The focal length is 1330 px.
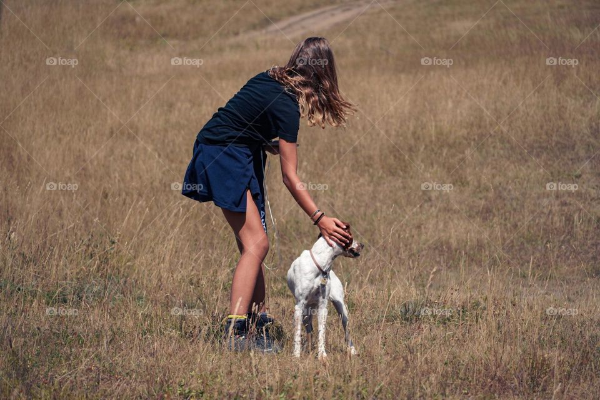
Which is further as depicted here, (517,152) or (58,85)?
(58,85)

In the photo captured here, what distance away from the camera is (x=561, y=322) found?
9.50 meters

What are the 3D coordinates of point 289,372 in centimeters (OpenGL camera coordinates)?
(-6, -99, -762)

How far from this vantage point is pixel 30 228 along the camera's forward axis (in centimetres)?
1184

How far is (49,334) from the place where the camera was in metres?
8.47

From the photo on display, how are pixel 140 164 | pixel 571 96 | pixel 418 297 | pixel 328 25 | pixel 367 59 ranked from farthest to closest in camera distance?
pixel 328 25 → pixel 367 59 → pixel 571 96 → pixel 140 164 → pixel 418 297

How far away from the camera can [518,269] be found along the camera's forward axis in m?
12.2

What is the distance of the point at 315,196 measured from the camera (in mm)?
16578

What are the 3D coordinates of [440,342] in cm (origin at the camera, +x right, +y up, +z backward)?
(93, -94, -873)

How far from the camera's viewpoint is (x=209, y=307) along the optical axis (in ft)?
33.4

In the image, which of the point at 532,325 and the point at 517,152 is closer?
the point at 532,325

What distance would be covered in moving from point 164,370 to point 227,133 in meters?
1.58

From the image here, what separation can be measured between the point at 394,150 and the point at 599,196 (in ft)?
11.5

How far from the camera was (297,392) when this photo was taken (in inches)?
274

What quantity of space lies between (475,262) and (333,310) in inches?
130

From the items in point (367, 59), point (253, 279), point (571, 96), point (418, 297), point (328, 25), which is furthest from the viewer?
point (328, 25)

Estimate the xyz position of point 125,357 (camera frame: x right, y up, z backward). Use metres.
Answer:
(-1.05, -0.95, -7.97)

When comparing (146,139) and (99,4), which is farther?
(99,4)

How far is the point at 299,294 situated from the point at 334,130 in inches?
517

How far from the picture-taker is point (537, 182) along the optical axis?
17.4 metres

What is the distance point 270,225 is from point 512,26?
20.8 m

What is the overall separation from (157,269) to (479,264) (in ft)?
12.3

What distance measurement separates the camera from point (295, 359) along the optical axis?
7.89 metres
